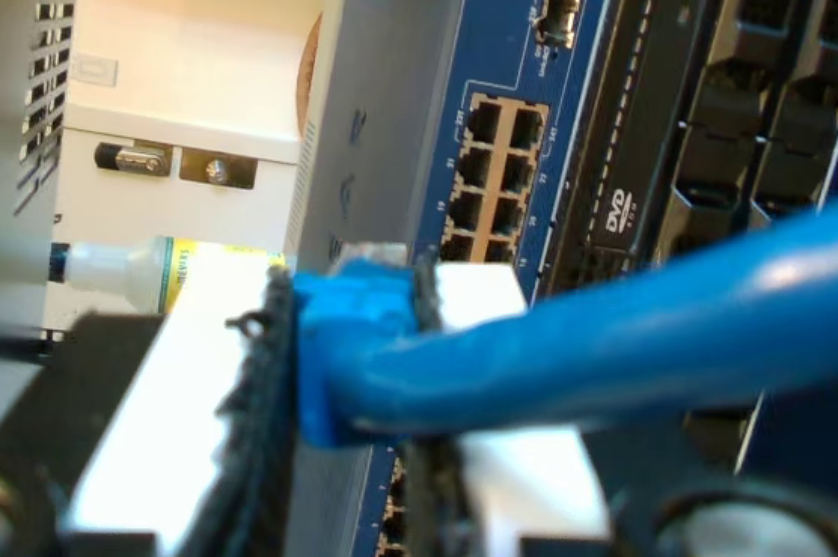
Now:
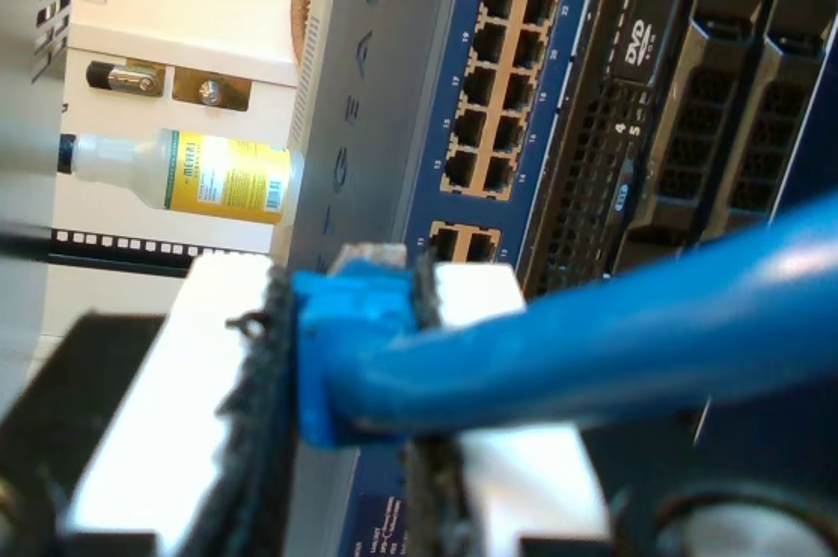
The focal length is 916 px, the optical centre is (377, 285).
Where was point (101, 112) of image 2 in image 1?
[107, 193]
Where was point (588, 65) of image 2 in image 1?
[568, 233]
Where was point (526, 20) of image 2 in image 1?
[504, 188]
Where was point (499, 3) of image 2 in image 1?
[475, 172]
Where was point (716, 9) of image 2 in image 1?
[699, 175]
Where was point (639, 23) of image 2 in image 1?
[619, 192]
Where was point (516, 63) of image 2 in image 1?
[494, 230]
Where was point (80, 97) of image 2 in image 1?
[86, 179]
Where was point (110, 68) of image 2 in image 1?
[118, 149]
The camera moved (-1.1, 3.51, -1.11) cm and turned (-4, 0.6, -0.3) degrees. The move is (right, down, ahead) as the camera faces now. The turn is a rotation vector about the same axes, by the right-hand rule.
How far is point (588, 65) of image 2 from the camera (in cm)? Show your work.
Same point in image 1: (568, 233)
Lens distortion: small
Corrected for the turn = (568, 233) rotated by (4, -0.6, 0.3) degrees = (560, 170)
Disparity in y = 170 - 65 = 105 px
Pixels from centre = 170 - 285 = -115 px
Depth = (focal length * move down - pixels from centre * move ahead) / disparity = (916 * 3.51 - (-115) * (-1.11)) / 105 = (3215.16 - 127.65) / 105 = 3087.51 / 105 = 29.4 cm
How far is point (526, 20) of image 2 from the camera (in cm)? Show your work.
Same point in image 1: (504, 188)
Lens distortion: small
Corrected for the turn = (504, 188) rotated by (4, -0.6, 0.3) degrees = (496, 124)
Disparity in y = 124 - 20 = 104 px
Pixels from centre = 124 - 285 = -161 px
Depth = (focal length * move down - pixels from centre * move ahead) / disparity = (916 * 3.51 - (-161) * (-1.11)) / 104 = (3215.16 - 178.71) / 104 = 3036.45 / 104 = 29.2 cm
